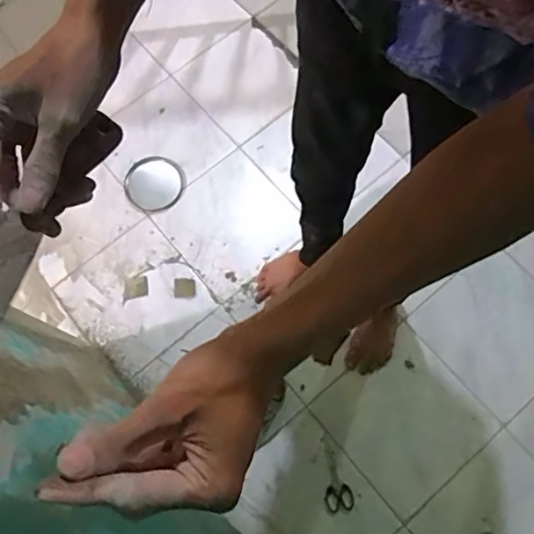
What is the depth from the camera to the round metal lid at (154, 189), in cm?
137.7
